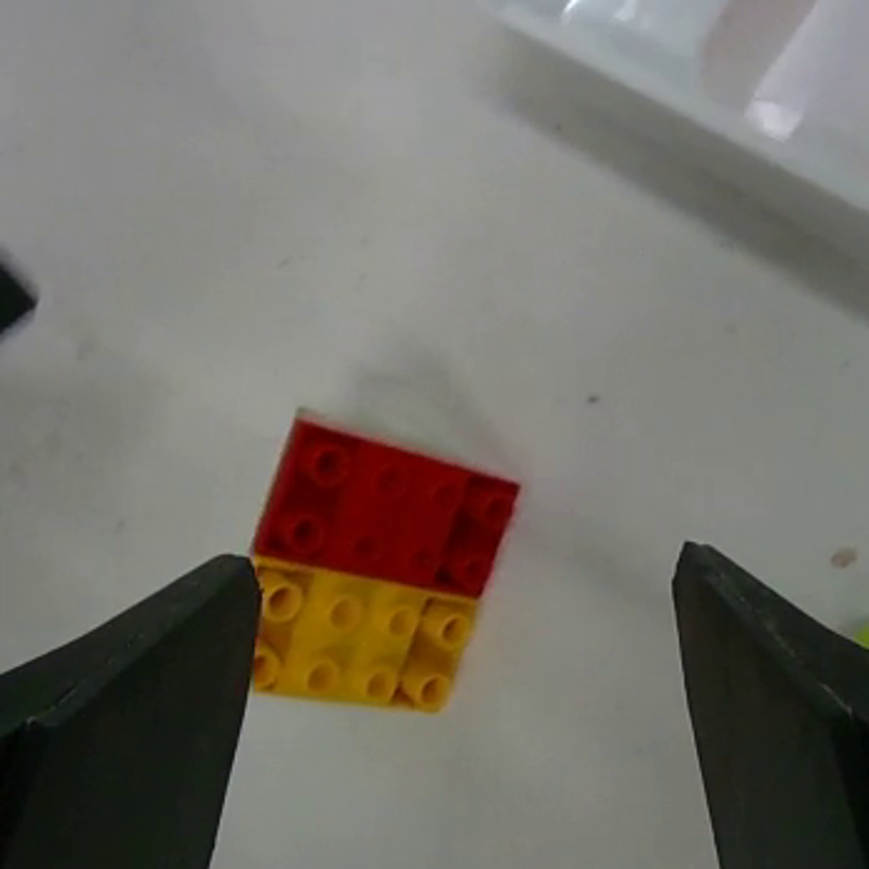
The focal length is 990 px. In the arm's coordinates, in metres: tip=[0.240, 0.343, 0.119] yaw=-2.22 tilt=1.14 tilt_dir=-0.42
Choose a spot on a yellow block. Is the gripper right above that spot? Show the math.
Yellow block: at (348, 638)
Where the gripper would land: (662, 600)
Error right in the image ~ -0.068 m
Error up in the image ~ -0.008 m
Image right, in the arm's axes = (cos(yaw), sin(yaw)) = (cos(-2.22), sin(-2.22)) = (-0.605, -0.797)
Image up, in the arm's axes = (-sin(yaw), cos(yaw)) = (0.797, -0.605)
Move = error right * image right + error up * image up = -0.068 * (-0.605, -0.797) + (-0.008) * (0.797, -0.605) = (0.035, 0.059) m
New position = tip + move = (0.240, 0.343) + (0.035, 0.059) = (0.275, 0.402) m
Distance to move = sqrt(0.035**2 + 0.059**2) = 0.069 m
Lined up (within 0.02 m)? 0.069 >= 0.02, so no
